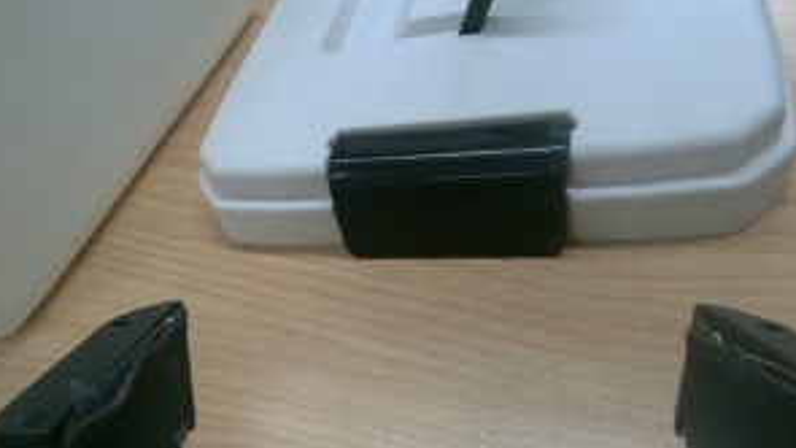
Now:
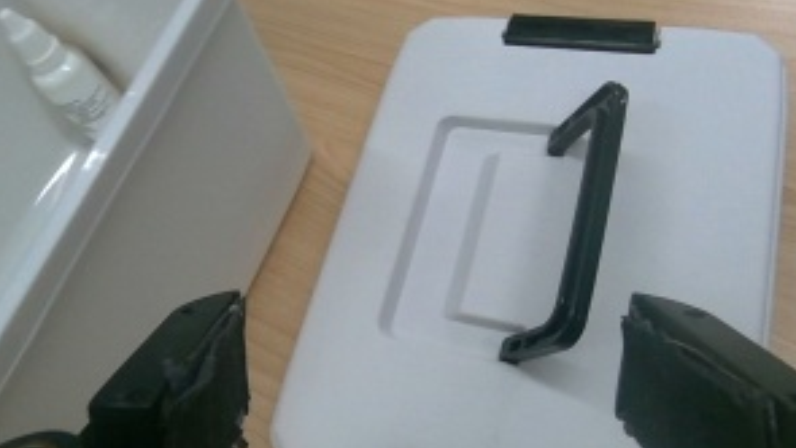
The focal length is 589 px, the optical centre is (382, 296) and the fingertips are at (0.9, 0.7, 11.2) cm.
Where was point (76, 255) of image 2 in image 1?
out of view
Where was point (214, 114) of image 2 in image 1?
out of view
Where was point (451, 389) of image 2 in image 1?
[407, 70]
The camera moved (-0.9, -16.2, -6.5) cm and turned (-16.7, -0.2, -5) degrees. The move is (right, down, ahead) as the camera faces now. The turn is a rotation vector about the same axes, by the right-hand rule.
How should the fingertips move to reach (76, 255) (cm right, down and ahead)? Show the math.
Match in image 1: out of view, so can't triangulate
Depth ≈ 17.5 cm
Right of the camera = (x − centre x) × depth ÷ focal length = (76 − 382) × 17.5 ÷ 589 = -9.1 cm
Down from the camera = (y − centre y) × depth ÷ focal length = (255 − 296) × 17.5 ÷ 589 = -1.2 cm
Offset = (right, down, depth) − fingertips = (-9.1, -1.2, 17.5) − (0.9, 0.7, 11.2) = (-10.0, -1.9, 6.3) cm
Between the fingers? no
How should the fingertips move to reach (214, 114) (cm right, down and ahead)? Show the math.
Match in image 1: out of view, so can't triangulate
Depth ≈ 22.5 cm
Right of the camera = (x − centre x) × depth ÷ focal length = (214 − 382) × 22.5 ÷ 589 = -6.4 cm
Down from the camera = (y − centre y) × depth ÷ focal length = (114 − 296) × 22.5 ÷ 589 = -7.0 cm
Offset = (right, down, depth) − fingertips = (-6.4, -7.0, 22.5) − (0.9, 0.7, 11.2) = (-7.3, -7.7, 11.3) cm
Between the fingers? no
